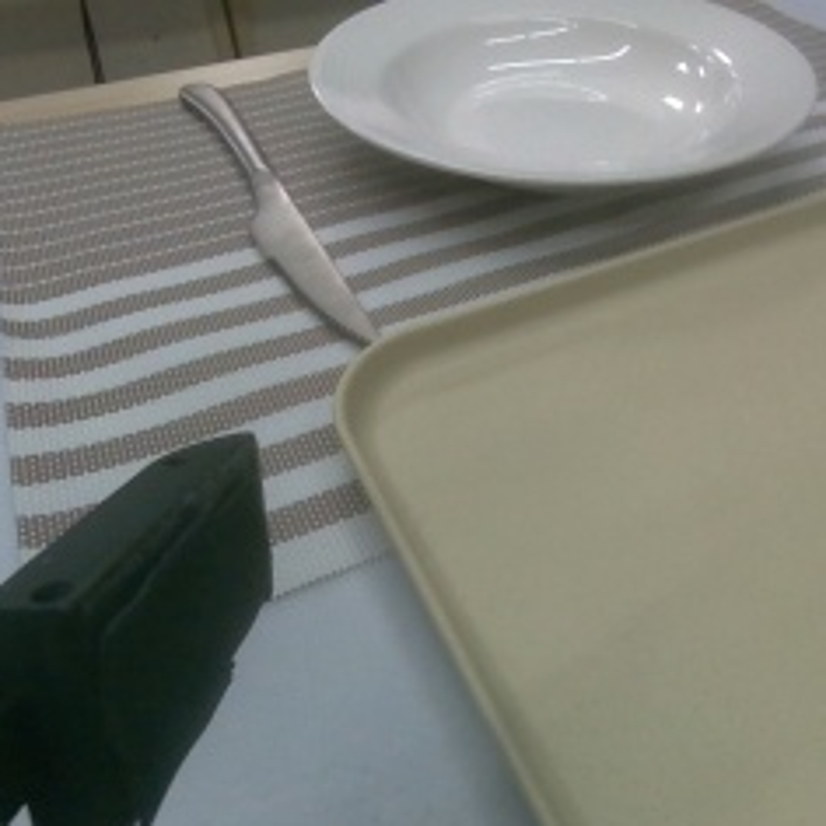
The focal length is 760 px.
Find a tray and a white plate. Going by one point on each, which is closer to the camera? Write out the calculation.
Tray: at (631, 439), depth ≈ 21.5 cm
White plate: at (530, 92), depth ≈ 36.2 cm
Depths: 21.5 < 36.2
Closer to the camera: tray
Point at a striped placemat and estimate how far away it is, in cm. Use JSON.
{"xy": [169, 351], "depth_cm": 24.0}
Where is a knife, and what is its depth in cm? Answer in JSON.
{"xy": [281, 232], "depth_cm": 28.2}
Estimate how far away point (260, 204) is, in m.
0.295
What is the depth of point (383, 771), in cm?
15.6
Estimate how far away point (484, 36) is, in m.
0.372
